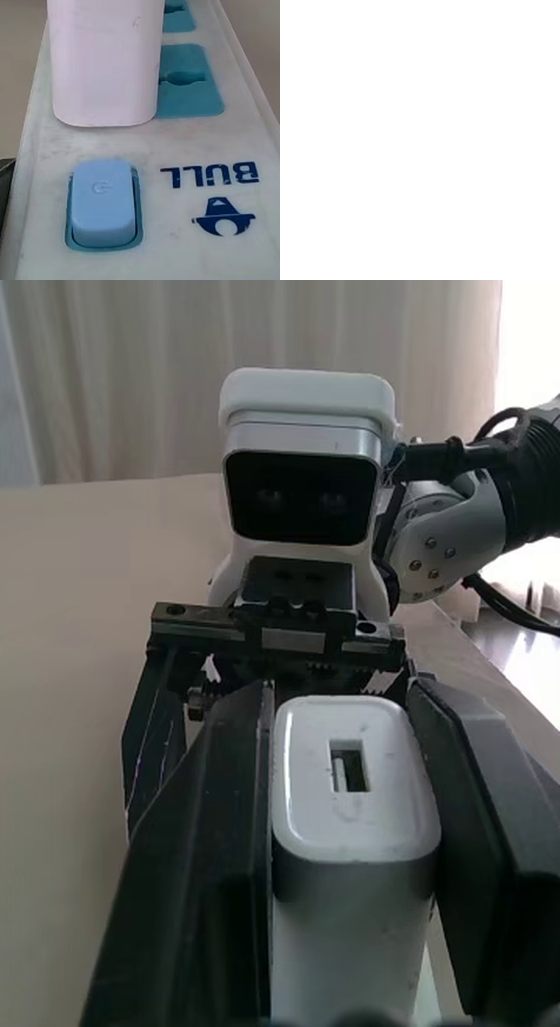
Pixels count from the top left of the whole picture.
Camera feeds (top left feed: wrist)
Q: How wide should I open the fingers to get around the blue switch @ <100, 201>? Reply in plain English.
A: The estimated width of the blue switch @ <100, 201> is 1.2 centimetres.
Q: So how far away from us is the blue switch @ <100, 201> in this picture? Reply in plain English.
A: In this image, the depth of the blue switch @ <100, 201> is roughly 7.7 centimetres.
